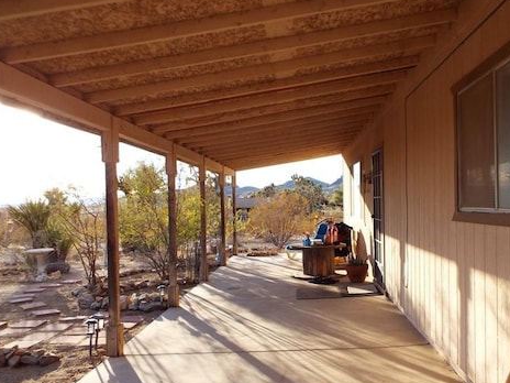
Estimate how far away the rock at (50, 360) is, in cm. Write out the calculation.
Edges: (39, 364), (60, 356)
Physical span ≈ 23.0 cm
Span in the image = sqrt((60 - 39)^2 + (364 - 356)^2) = 22 px
Focal length ≈ 390 px
Distance from the camera = focal length * physical span / span in the image = 390 * 23.0 / 22 = 407.7 cm
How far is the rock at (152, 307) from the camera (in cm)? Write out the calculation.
Edges: (138, 306), (163, 307)
Physical span ≈ 37.8 cm
Span in the image = sqrt((163 - 138)^2 + (307 - 306)^2) = 25 px
Distance from the camera = focal length * physical span / span in the image = 390 * 37.8 / 25 = 589.7 cm
